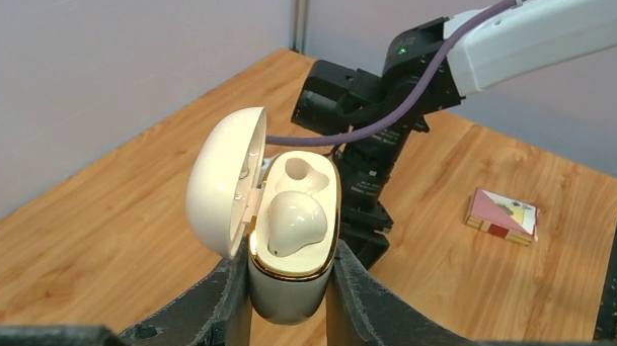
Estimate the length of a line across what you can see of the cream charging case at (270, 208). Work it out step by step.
True size ≈ 4.7 cm
Edge pixels: (210, 134), (327, 277)
Size in the image = √((327 − 210)² + (277 − 134)²) = 185 px
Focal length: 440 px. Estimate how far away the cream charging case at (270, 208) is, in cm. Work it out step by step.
Distance from the camera = focal length × true size / size in the image = 440 × 4.7 / 185 = 11.2 cm
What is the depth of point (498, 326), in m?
0.520
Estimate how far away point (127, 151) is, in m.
0.703
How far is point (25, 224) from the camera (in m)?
0.585
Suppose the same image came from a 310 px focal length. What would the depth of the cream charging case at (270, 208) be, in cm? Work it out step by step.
Distance from the camera = focal length × true size / size in the image = 310 × 4.7 / 185 = 7.9 cm
